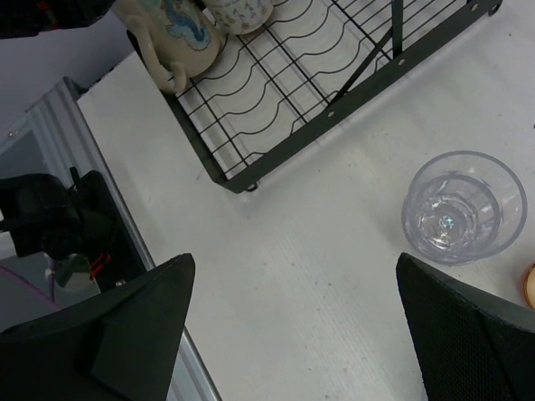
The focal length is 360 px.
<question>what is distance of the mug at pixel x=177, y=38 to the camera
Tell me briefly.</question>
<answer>About 42.7 cm from the camera.</answer>
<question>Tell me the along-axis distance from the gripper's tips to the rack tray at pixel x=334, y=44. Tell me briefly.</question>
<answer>Something like 37.2 cm.</answer>
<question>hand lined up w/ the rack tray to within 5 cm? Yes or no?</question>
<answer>No</answer>
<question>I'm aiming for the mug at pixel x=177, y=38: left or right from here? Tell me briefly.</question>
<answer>Left for the mug at pixel x=177, y=38.</answer>
